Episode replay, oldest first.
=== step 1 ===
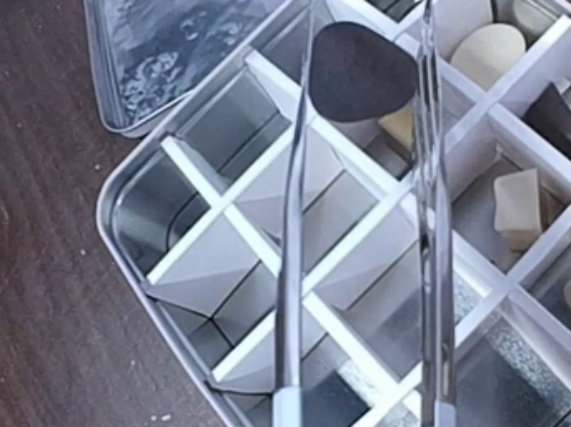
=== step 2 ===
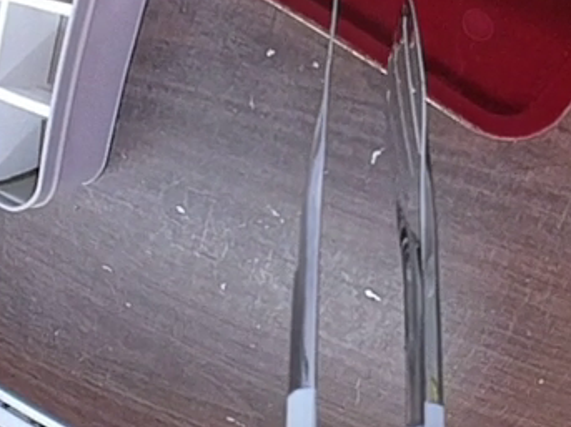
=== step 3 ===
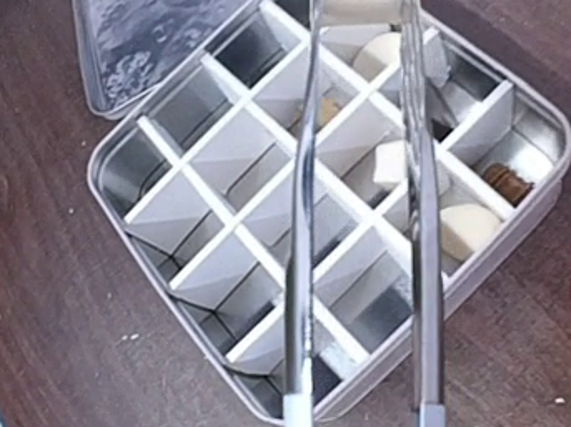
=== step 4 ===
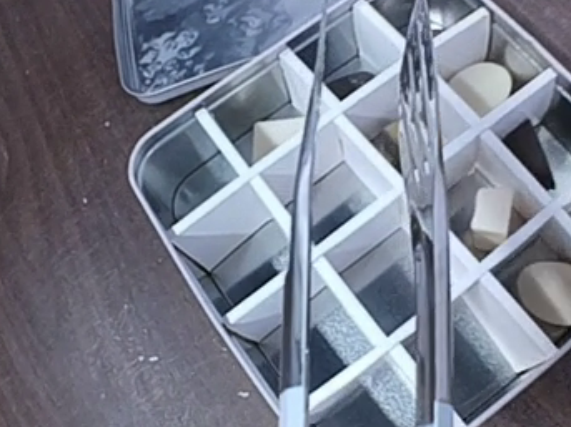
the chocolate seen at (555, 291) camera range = 221 mm
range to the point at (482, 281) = 205 mm
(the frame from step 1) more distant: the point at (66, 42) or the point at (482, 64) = the point at (66, 42)
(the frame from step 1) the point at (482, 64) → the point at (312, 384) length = 146 mm
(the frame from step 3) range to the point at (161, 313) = 317 mm
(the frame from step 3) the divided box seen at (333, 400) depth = 220 mm
